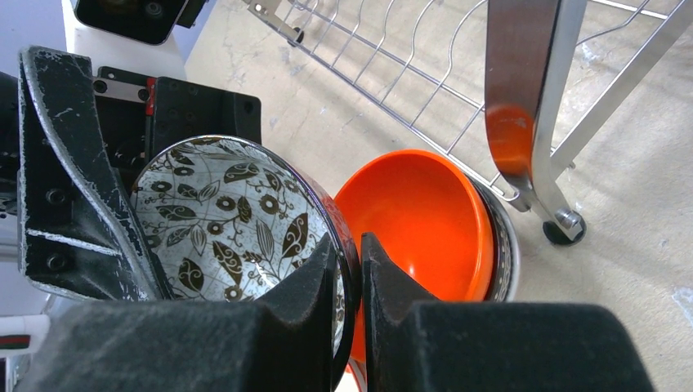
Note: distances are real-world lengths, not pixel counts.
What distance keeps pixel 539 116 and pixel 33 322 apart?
994 mm

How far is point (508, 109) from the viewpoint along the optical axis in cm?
10.3

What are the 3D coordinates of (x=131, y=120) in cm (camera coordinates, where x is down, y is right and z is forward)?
(-4.0, -10.8, 17.1)

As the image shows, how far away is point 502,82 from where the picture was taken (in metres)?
0.10

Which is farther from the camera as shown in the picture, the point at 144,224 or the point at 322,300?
the point at 144,224

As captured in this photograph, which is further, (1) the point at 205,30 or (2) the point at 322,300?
(1) the point at 205,30

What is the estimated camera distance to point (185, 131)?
192 millimetres

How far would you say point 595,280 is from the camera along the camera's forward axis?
0.21 metres

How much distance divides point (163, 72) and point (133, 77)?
0.02 metres

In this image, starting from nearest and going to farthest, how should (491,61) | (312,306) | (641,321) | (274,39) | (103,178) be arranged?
(312,306), (491,61), (103,178), (641,321), (274,39)

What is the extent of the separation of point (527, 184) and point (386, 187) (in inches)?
3.96

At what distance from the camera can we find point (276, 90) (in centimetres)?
45.4

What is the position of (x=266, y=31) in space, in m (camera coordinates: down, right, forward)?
(-0.242, -0.124, 0.501)

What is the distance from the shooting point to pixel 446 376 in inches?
1.26

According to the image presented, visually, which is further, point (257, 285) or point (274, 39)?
point (274, 39)

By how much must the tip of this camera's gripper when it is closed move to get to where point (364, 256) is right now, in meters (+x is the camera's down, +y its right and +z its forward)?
(0.003, 0.005, -0.033)

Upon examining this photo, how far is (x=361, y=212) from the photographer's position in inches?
9.01

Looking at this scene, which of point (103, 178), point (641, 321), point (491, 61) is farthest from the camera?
point (641, 321)

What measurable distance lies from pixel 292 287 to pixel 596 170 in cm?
21.9

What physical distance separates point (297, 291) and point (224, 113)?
0.517 ft

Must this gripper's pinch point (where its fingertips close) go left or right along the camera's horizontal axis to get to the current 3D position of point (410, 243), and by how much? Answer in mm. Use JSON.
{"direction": "right", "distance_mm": 37}

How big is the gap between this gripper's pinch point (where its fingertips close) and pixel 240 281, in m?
0.06

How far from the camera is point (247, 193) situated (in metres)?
0.16

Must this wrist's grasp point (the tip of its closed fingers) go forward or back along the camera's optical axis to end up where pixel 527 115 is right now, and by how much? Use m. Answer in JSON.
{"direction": "back", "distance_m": 0.052}

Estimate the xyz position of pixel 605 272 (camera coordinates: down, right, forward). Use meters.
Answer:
(0.042, 0.149, 0.207)

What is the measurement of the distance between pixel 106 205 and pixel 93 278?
3.5 centimetres

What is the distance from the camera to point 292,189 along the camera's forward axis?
15.4cm
